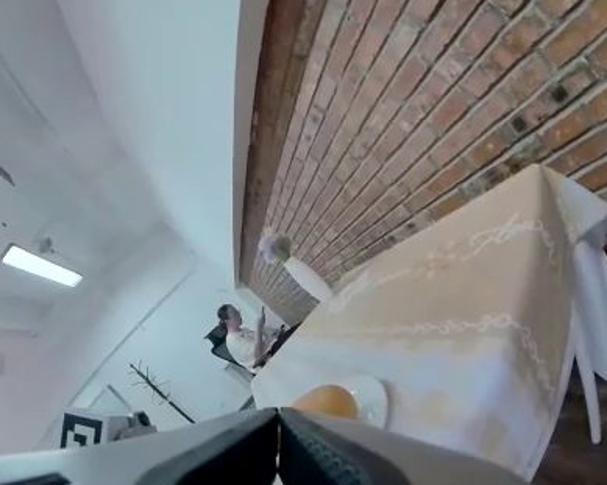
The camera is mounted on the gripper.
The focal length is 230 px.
Query: Quick one: pixel <354, 409> nearer the lens than pixel <431, 424>? Answer yes or no.
Result: no
Query: Give an estimate of the distance between the bun @ <325, 401> and pixel <431, 432>. (Unit: centimetres) A rough figure will do.
Result: 10 centimetres
Query: The bun @ <325, 401> is how far from the camera in centimetres? A rough figure will do.
Result: 20 centimetres
Query: what is distance of pixel <173, 215> to the camera
(Unit: centimetres) A rough figure will do.
Result: 274 centimetres
Query: From the camera, how far is pixel <192, 186> in centimetres? A rough figure will do.
Result: 157 centimetres
